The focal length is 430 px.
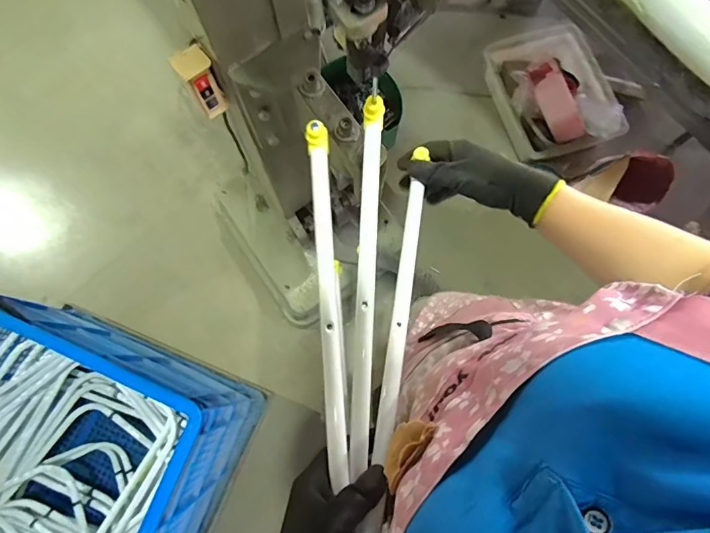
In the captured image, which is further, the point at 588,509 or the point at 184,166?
the point at 184,166

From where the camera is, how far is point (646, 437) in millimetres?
182

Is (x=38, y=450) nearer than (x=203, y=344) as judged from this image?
Yes

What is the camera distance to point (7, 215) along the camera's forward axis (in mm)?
1602

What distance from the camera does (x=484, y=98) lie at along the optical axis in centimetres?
168.4

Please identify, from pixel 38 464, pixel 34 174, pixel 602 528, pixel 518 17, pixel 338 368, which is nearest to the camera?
pixel 602 528

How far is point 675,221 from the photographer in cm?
157.5

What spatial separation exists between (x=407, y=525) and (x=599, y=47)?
6.228ft

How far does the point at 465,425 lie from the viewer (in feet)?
0.808

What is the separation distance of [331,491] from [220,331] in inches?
46.48

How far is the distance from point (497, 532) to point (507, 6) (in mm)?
2118

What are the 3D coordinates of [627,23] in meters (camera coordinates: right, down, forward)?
(0.476, -0.424, 0.748)

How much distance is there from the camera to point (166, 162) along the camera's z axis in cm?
152.8

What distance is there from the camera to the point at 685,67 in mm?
715

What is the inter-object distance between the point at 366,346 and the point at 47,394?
1.124m

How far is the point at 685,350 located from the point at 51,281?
1.812 metres

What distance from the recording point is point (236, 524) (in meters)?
1.607

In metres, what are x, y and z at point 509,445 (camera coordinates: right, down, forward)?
(0.075, 0.087, 0.209)

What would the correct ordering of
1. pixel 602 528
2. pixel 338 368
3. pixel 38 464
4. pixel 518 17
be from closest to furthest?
pixel 602 528 → pixel 338 368 → pixel 38 464 → pixel 518 17

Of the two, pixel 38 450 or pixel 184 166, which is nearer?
pixel 38 450

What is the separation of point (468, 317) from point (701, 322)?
0.444 metres

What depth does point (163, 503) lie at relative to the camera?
0.731 m

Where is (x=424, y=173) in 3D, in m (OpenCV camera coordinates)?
(0.077, -0.103, 0.473)
